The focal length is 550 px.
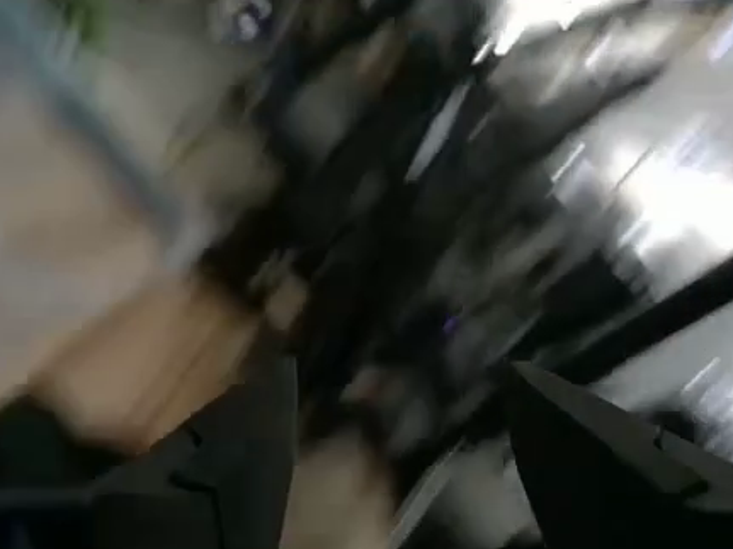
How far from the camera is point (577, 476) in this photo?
0.078 metres

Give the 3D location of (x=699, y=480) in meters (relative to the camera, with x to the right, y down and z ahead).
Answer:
(0.038, 0.023, 0.062)

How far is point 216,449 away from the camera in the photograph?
0.221ft

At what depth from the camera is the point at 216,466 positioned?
63mm

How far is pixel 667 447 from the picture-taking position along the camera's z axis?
7.1 cm

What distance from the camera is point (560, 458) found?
0.083 m

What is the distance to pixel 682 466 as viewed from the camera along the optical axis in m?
0.065

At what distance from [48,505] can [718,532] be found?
0.192 ft

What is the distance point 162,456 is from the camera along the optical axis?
0.212ft

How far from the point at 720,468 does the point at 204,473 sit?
61mm

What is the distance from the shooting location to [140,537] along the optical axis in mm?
42

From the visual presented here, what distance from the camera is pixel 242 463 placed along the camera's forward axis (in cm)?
6.7

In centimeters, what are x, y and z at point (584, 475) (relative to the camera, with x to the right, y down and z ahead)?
(3.0, 2.8, 7.7)

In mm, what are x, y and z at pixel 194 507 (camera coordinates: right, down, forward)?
(-17, 24, 55)
